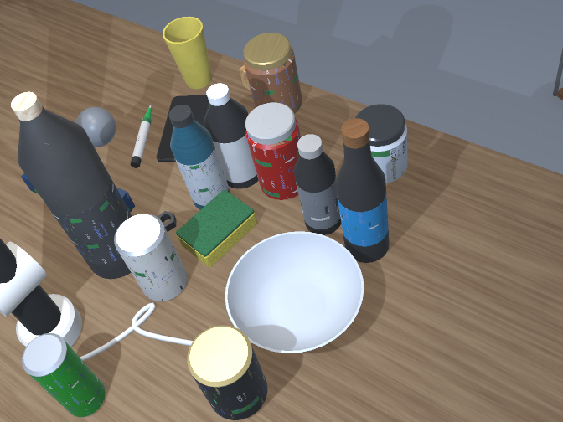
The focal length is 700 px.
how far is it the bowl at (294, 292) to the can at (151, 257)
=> The distance is about 19.5 centimeters.
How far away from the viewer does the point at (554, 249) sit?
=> It's 91.0 centimeters away.
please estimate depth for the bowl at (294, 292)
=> About 92.4 centimeters from the camera.
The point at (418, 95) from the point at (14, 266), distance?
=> Roughly 151.6 centimeters in a straight line.
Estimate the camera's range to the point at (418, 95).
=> The camera is 208.3 centimeters from the point at (418, 95).
